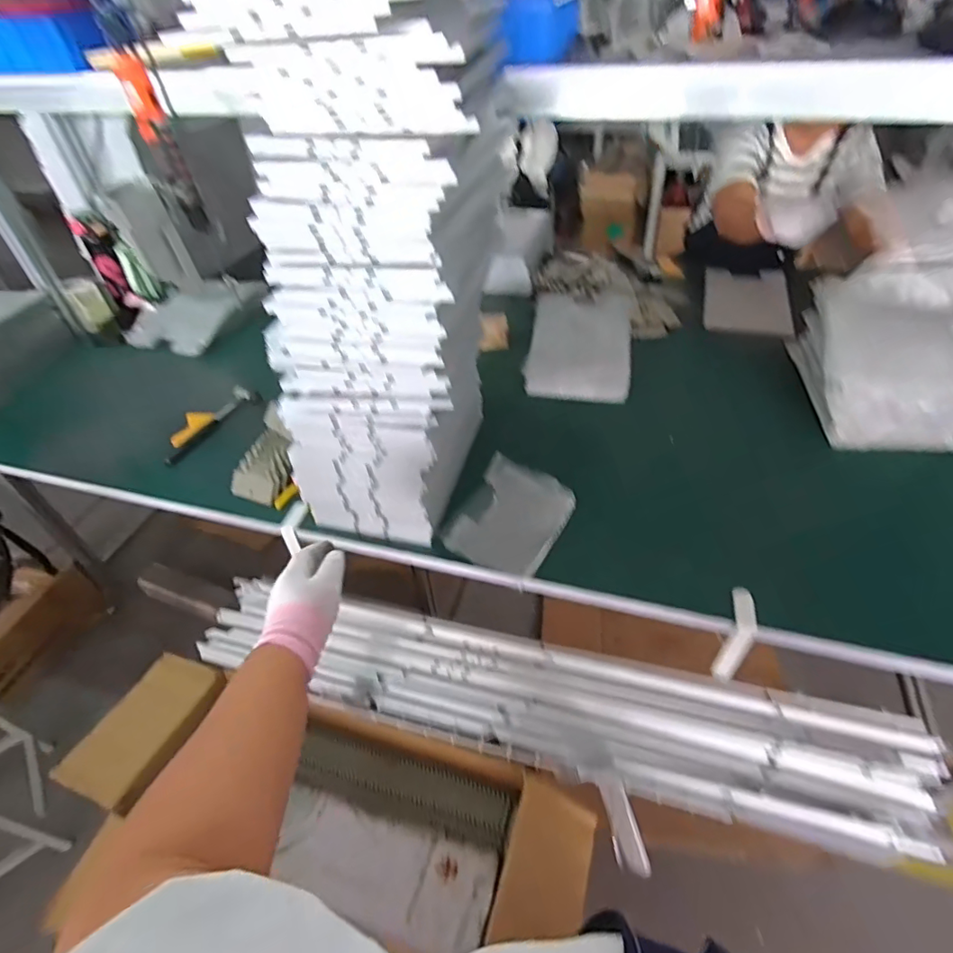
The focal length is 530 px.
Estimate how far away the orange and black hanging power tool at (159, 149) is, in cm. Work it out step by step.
Edges: (121, 49), (195, 230)
True size parallel to the image plane ≈ 26.6 cm
Size in the image = sqrt((195 - 121)^2 + (230 - 49)^2) = 196 px
Depth = focal length * true size / size in the image = 530 * 26.6 / 196 = 71.9 cm
